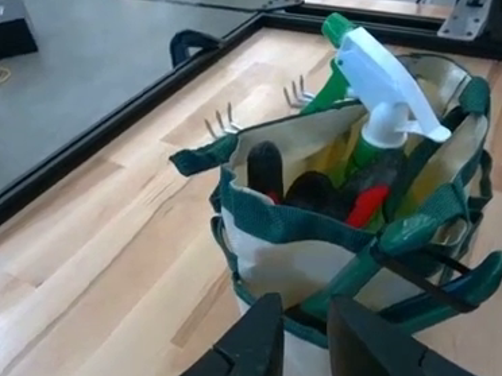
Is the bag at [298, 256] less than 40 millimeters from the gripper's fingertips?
No.
